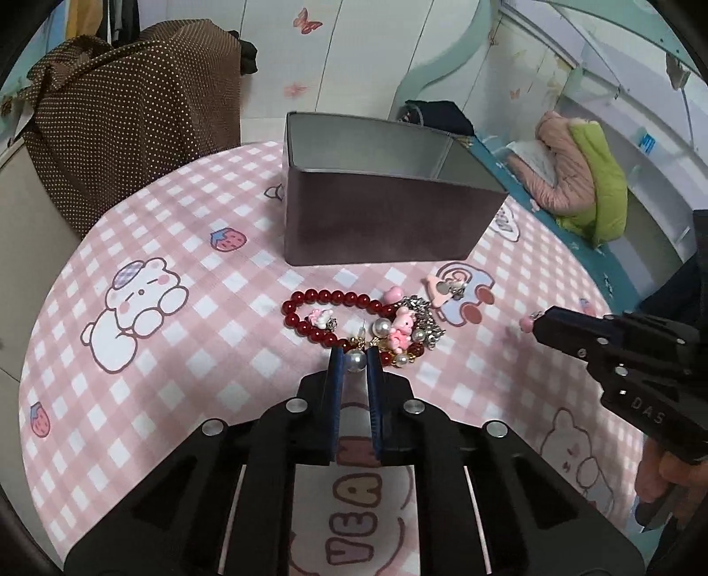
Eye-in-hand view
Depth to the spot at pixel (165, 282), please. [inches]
5.5
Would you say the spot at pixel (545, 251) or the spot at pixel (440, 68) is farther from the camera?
spot at pixel (440, 68)
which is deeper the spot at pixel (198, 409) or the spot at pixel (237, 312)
spot at pixel (237, 312)
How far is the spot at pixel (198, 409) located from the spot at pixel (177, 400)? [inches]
0.5
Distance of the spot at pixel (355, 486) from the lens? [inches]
3.9
